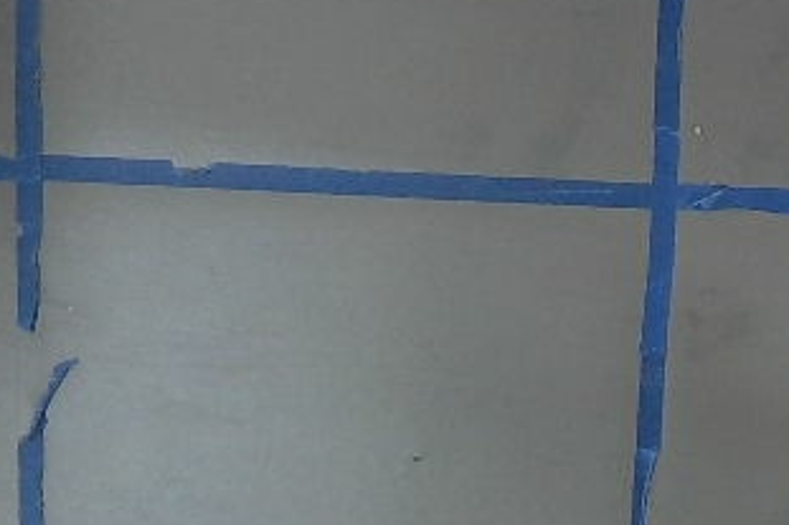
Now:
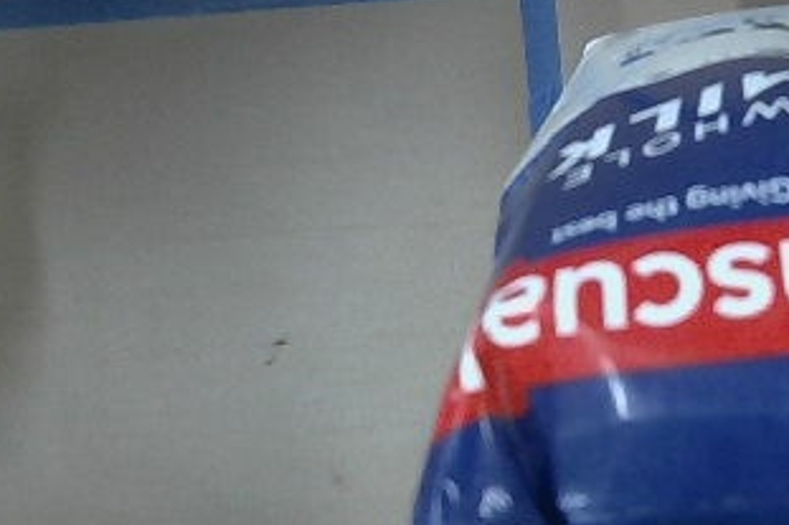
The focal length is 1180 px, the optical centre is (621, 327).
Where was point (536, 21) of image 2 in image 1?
[660, 232]
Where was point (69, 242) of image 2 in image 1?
[265, 358]
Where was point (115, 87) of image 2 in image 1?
[334, 243]
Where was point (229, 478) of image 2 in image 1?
out of view
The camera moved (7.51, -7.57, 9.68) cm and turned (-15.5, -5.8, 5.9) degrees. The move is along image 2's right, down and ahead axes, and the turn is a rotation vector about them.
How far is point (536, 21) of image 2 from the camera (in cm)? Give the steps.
Match in image 1: (660, 232)
Lens distortion: small
Corrected for the turn = (660, 232) rotated by (15.5, 5.8, -5.9) degrees = (759, -117)
Disparity in x = 759 − 536 = 223 px
Pixels from centre = 759 − 621 = 138 px
Depth = (focal length × move right − pixels from centre × move ahead) ÷ disparity = (1180 × 7.51 − 138 × 9.68) ÷ 223 = (8861.8 − 1335.84) ÷ 223 = 7525.96 ÷ 223 = 33.7 cm
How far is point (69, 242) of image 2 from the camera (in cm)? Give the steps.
Match in image 1: (265, 358)
Lens distortion: small
Corrected for the turn = (265, 358) rotated by (15.5, 5.8, -5.9) degrees = (373, 68)
Disparity in x = 373 − 69 = 304 px
Pixels from centre = 373 − 621 = -248 px
Depth = (focal length × move right − pixels from centre × move ahead) ÷ disparity = (1180 × 7.51 − (-248) × 9.68) ÷ 304 = (8861.8 − (-2400.64)) ÷ 304 = 11262.44 ÷ 304 = 37.0 cm
